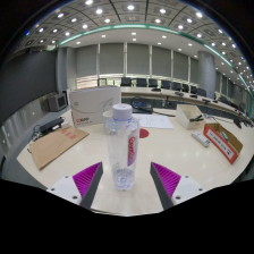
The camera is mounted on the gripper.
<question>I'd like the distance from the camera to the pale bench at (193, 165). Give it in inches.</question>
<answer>12.2</answer>
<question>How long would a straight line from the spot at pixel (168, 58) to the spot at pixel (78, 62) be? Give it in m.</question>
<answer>4.895</answer>
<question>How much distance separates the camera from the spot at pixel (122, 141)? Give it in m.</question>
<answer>0.161</answer>
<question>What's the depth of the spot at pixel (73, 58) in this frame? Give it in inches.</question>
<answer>135.6</answer>
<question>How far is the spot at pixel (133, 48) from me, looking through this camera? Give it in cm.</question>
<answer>389.5</answer>
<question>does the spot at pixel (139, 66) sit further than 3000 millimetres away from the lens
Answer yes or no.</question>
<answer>Yes</answer>
